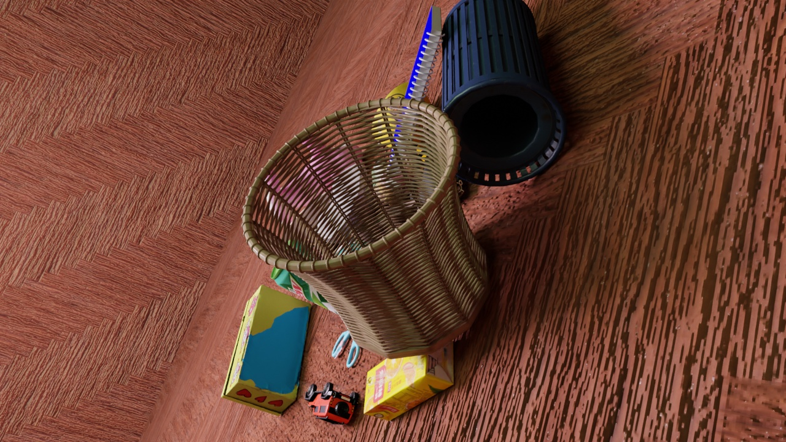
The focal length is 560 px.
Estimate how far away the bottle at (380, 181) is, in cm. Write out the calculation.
Endpoints: (379, 163), (382, 200)
True size ≈ 6.9 cm
Size in the image = √((382 - 379)² + (200 - 163)²) = 37 px
Distance = focal length · true size / size in the image = 560 · 6.9 / 37 = 104.4 cm
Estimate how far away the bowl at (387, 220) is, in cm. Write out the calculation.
Endpoints: (359, 238), (416, 203)
True size ≈ 10.4 cm
Size in the image = √((416 - 359)² + (238 - 203)²) = 67 px
Distance = focal length · true size / size in the image = 560 · 10.4 / 67 = 86.9 cm
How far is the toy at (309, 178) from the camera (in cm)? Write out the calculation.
Endpoints: (264, 180), (362, 180)
True size ≈ 20.8 cm
Size in the image = 362 - 264 = 98 px
Distance = focal length · true size / size in the image = 560 · 20.8 / 98 = 118.9 cm
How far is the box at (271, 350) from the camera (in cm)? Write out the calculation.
Endpoints: (285, 293), (256, 408)
True size ≈ 22.7 cm
Size in the image = √((285 - 256)² + (408 - 293)²) = 119 px
Distance = focal length · true size / size in the image = 560 · 22.7 / 119 = 106.8 cm
